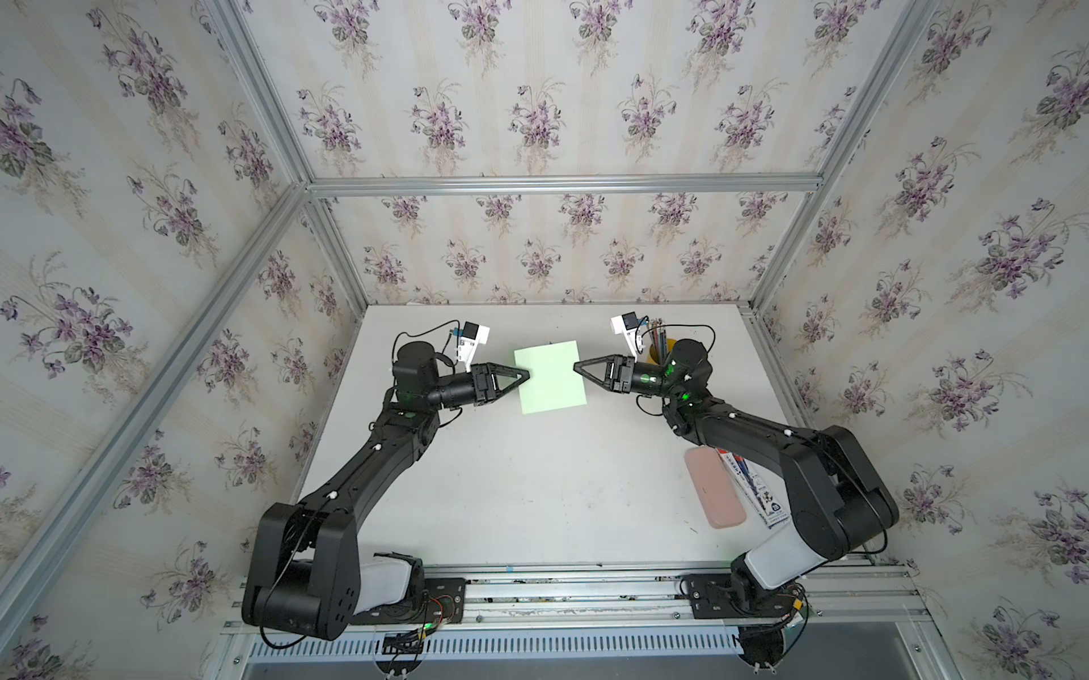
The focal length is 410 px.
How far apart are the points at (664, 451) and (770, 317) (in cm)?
59.9
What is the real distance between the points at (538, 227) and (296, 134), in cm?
57.0
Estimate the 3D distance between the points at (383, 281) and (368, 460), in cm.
79.9
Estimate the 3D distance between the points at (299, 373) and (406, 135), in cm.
59.3
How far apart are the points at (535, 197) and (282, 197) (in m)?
0.559
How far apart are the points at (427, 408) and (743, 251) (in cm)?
94.8
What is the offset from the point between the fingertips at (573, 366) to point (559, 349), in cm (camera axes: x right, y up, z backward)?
-2.6, 3.0, -0.8
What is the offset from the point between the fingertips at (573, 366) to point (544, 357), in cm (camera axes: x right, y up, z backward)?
-5.4, 1.6, -1.1
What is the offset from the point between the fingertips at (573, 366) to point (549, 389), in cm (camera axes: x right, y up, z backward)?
-4.4, -4.2, 0.1
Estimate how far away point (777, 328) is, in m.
1.199
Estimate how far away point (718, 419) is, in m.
0.628
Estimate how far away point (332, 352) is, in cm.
110.9
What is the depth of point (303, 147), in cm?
90.8
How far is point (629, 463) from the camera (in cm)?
92.0
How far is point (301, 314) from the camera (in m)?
0.973
